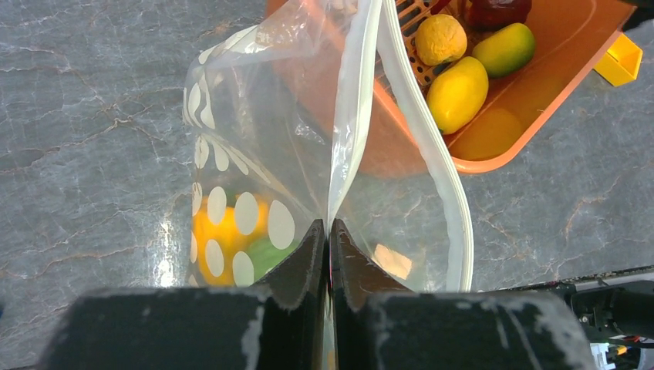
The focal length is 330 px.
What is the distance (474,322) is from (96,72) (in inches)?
15.96

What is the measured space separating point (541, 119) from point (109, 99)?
0.40 metres

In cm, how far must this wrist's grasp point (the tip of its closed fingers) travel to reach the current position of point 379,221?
26.1

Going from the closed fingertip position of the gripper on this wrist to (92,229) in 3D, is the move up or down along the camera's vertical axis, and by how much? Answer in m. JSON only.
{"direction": "down", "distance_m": 0.022}

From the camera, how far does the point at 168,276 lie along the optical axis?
32.3cm

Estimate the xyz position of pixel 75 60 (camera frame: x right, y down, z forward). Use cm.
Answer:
(-25.1, -12.3, 32.3)

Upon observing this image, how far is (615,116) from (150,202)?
2.429ft

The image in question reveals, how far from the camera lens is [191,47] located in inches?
14.19

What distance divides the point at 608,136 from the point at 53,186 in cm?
78.3

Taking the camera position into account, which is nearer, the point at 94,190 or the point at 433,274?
the point at 94,190

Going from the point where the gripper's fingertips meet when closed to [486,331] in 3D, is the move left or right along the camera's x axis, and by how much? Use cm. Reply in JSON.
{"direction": "right", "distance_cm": 1.6}

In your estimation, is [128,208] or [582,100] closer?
[128,208]

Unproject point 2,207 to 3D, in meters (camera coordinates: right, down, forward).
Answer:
(-0.288, 0.019, 0.289)

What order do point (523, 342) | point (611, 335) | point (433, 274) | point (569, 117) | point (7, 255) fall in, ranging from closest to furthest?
point (523, 342) → point (7, 255) → point (433, 274) → point (611, 335) → point (569, 117)

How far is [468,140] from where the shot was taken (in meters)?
0.36

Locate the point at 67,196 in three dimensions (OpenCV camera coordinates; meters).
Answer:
(-0.245, 0.010, 0.305)

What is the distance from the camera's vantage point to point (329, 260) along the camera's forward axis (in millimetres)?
108

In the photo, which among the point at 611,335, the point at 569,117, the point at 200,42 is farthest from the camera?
the point at 569,117

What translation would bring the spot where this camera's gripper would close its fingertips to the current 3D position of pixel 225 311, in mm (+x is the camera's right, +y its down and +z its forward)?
(-8, -6, -117)

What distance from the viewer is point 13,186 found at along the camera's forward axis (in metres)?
0.29

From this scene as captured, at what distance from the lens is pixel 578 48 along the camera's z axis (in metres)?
0.36

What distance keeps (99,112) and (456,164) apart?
0.33 meters

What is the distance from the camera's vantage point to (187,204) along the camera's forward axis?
13.27 inches

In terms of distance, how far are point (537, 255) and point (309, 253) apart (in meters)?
0.49

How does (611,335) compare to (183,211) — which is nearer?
(183,211)

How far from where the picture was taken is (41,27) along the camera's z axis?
317 millimetres

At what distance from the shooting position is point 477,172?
254 mm
